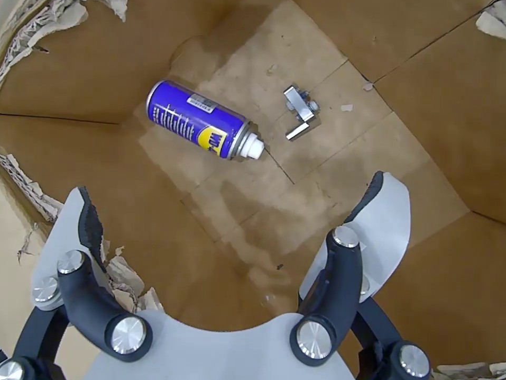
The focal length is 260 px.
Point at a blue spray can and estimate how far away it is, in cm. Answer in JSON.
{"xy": [210, 126], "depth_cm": 23.2}
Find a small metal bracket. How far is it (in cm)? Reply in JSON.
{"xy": [300, 102], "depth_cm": 23.0}
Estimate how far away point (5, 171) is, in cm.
15.6
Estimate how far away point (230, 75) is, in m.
0.263
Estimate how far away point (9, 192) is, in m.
0.147
